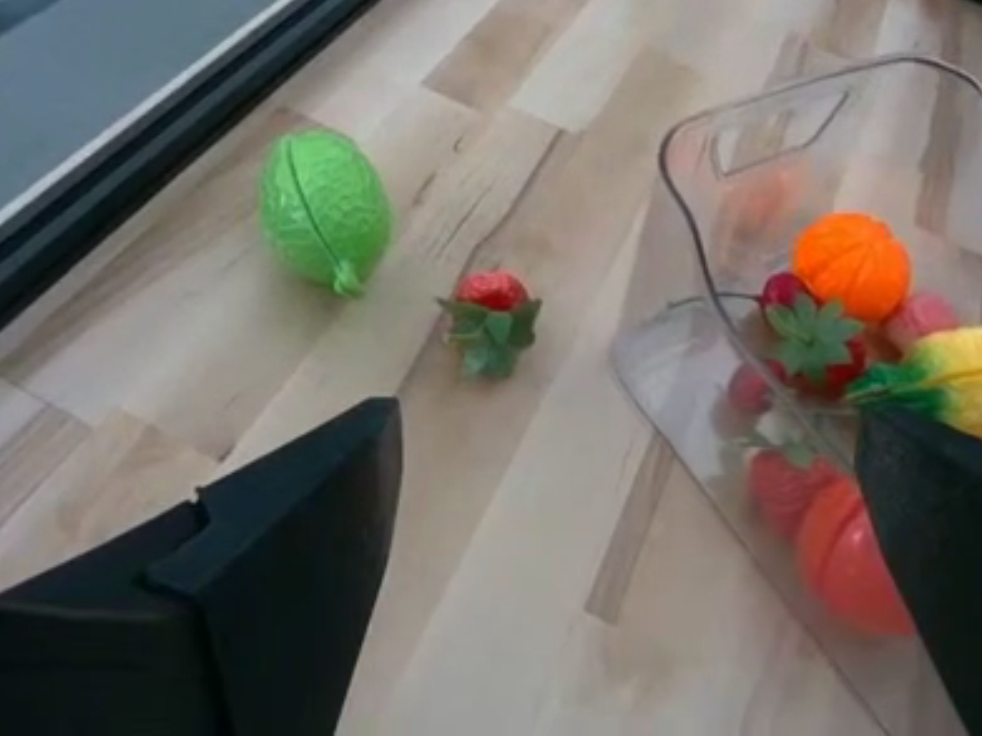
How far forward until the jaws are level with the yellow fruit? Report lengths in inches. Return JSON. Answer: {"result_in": 7.4}
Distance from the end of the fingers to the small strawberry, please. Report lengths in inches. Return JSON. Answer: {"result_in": 7.9}
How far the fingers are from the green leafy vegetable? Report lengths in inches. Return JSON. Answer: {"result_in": 8.7}
